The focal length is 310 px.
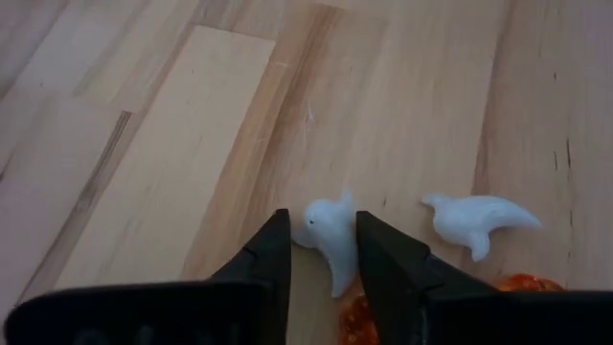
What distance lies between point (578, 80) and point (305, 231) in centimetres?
12.3

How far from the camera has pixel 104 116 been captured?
0.424 ft

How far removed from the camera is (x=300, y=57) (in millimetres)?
132

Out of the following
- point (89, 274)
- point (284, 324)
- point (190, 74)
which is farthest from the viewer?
point (190, 74)

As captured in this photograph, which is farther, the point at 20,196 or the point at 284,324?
the point at 20,196

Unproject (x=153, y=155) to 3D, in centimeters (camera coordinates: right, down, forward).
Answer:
(-6.2, -0.8, 12.3)

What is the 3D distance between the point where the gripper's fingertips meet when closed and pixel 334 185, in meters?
0.016

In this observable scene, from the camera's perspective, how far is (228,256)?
110 mm

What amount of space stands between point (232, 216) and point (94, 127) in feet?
0.235

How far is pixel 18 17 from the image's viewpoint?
147 mm

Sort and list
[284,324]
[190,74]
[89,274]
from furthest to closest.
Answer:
[190,74], [89,274], [284,324]

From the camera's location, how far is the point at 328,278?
0.345ft

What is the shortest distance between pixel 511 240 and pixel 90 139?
0.544 ft

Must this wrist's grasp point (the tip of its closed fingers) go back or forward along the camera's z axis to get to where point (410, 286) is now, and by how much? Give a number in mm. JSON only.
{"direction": "back", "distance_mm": 43}

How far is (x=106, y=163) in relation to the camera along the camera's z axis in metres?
0.123

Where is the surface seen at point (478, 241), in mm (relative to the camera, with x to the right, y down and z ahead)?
(54, 21, 98)

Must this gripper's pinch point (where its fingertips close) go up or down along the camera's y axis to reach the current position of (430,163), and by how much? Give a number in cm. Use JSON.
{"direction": "up", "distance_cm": 2.3}

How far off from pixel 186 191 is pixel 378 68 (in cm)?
9.2

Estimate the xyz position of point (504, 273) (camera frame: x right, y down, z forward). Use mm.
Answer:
(66, 33, 104)

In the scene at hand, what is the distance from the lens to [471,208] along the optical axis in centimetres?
10.3

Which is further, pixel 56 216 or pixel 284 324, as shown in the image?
pixel 56 216

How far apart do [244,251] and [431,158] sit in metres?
0.078

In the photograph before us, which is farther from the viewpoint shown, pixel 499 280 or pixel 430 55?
pixel 430 55

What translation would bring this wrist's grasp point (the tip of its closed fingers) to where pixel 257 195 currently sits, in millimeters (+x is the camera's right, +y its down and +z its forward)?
(-29, -11, 6)

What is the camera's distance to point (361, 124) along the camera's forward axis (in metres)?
0.122

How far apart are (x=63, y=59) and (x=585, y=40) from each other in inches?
8.87

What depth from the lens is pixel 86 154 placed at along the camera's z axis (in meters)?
0.125
